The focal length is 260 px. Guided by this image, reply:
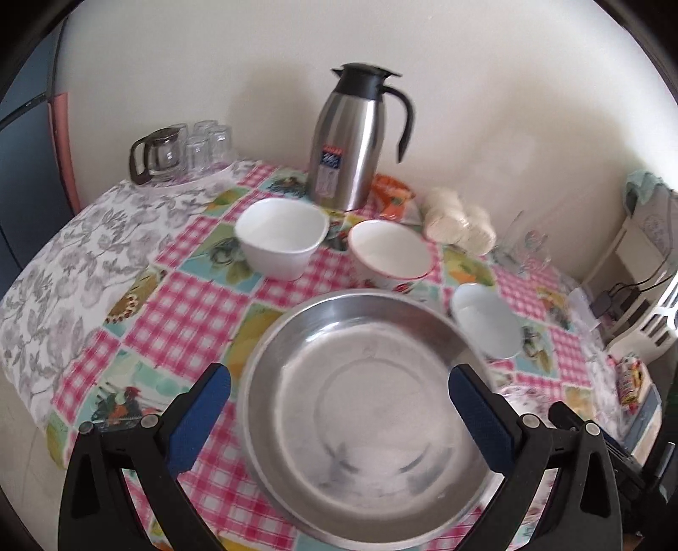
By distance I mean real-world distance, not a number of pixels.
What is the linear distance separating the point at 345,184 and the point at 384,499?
446 millimetres

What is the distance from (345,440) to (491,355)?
0.568ft

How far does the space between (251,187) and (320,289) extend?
28.9 cm

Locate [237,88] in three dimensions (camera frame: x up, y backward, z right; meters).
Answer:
(0.497, -0.456, -0.244)

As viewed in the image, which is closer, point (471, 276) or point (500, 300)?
point (500, 300)

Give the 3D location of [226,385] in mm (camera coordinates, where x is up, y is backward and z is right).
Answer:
(-40, -99, -47)

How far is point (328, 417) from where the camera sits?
197mm

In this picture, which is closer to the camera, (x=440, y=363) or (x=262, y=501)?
(x=262, y=501)

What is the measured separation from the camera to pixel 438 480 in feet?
0.529

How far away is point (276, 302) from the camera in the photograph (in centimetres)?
30.1

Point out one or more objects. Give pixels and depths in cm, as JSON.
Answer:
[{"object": "white square bowl", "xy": [280, 242], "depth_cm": 37.2}, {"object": "steel thermos", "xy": [352, 140], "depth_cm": 37.3}, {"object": "wide steel plate", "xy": [360, 424], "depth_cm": 19.9}, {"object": "strawberry bowl", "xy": [390, 254], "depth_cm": 36.5}]

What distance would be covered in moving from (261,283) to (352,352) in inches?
5.84

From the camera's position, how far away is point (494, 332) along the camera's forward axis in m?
0.295

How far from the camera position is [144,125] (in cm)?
53.2

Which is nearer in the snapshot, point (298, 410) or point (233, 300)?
point (298, 410)

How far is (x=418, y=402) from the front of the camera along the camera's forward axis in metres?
0.217

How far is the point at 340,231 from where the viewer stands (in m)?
0.419

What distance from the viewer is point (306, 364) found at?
0.222 m
